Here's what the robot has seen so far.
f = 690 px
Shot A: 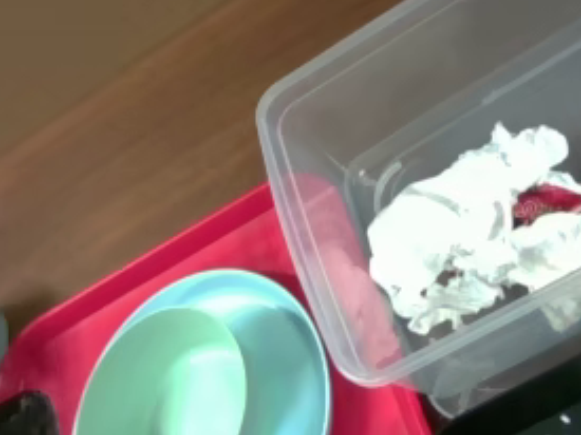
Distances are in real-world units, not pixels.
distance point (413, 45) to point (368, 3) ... 167 mm
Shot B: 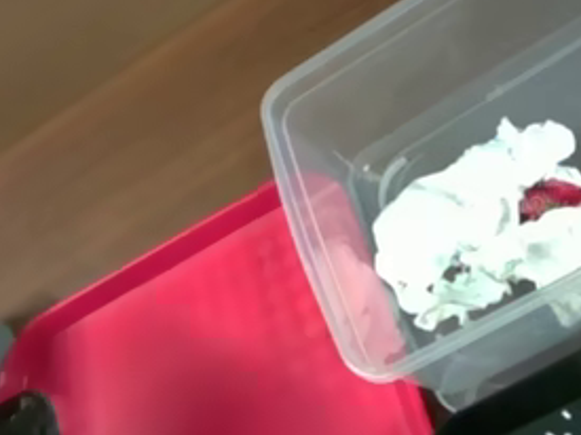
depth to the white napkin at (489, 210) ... 356 mm
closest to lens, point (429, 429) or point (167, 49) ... point (429, 429)
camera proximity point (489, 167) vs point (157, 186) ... point (489, 167)
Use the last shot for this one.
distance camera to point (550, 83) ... 407 mm
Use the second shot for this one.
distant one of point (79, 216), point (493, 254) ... point (79, 216)
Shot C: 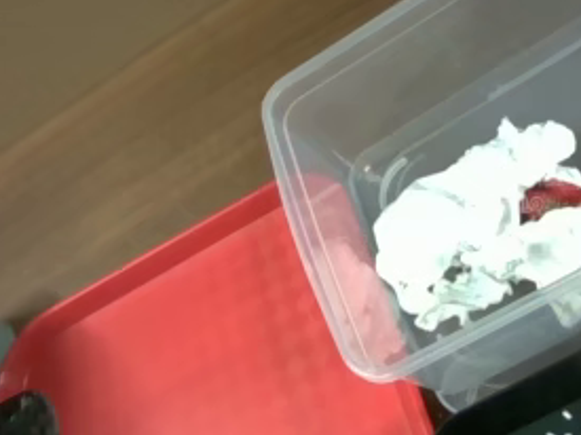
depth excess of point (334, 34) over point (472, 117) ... 101 mm
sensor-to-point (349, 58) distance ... 374 mm
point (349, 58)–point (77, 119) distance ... 358 mm
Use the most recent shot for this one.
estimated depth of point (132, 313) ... 511 mm
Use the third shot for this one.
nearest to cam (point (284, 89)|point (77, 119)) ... point (284, 89)
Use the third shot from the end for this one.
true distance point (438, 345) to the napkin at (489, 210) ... 106 mm
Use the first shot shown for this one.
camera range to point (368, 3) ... 527 mm
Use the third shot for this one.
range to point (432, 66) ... 397 mm
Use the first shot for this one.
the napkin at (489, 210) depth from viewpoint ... 357 mm
